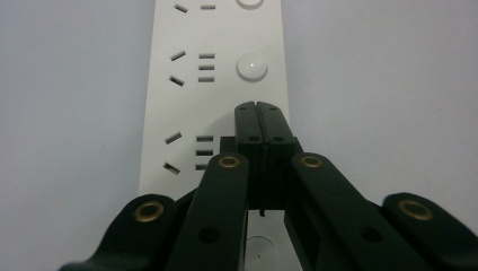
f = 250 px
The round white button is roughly 1.5 cm across.
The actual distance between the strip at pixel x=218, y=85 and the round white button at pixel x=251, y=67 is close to 1.9 cm.
